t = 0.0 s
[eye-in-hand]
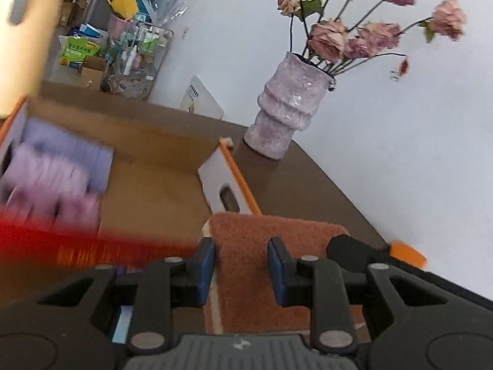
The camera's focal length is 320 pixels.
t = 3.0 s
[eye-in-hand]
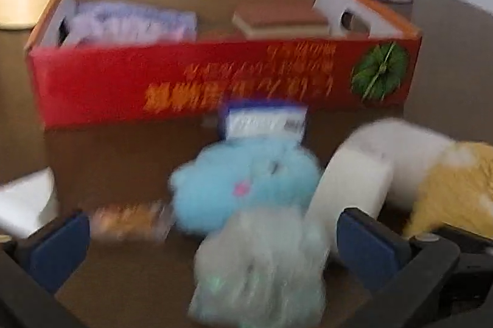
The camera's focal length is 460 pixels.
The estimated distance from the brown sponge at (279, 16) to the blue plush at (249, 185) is 32 cm.
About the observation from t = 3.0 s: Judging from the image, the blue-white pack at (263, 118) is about 6 cm long.
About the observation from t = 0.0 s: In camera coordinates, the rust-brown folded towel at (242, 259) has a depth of 13 cm.
